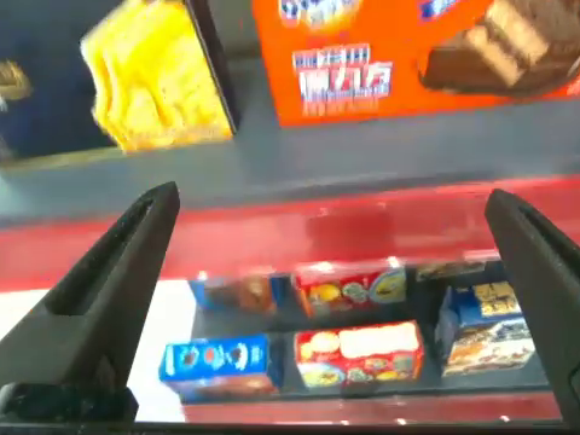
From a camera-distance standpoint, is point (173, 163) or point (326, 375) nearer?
point (173, 163)

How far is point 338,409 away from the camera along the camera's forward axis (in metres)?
0.479

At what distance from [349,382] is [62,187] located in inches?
15.13

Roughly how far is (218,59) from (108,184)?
8.9cm

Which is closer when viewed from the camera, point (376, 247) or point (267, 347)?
point (376, 247)

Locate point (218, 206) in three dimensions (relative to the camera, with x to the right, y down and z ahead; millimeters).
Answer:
(-36, -6, 201)

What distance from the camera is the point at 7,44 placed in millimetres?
183

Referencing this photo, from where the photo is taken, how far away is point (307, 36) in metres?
0.185

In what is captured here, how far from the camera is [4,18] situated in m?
0.175

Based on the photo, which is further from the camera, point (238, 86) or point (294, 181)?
point (238, 86)

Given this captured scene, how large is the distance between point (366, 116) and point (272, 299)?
0.367 m

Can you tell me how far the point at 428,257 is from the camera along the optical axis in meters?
0.201

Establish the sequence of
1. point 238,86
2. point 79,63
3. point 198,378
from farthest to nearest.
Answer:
1. point 198,378
2. point 238,86
3. point 79,63

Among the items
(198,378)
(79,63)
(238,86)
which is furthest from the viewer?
(198,378)

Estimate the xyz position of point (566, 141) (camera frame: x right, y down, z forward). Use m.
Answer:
(0.133, -0.036, 0.188)

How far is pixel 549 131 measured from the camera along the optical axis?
0.193m

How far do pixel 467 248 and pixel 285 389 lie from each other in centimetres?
36.3

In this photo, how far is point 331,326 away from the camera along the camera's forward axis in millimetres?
531

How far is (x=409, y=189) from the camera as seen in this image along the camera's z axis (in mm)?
191

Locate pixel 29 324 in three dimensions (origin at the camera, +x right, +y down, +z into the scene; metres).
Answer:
(-0.050, 0.020, 0.077)

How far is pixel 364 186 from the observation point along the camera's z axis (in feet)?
0.633

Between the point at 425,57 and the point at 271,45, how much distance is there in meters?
0.075

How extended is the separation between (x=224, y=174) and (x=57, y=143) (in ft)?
0.327
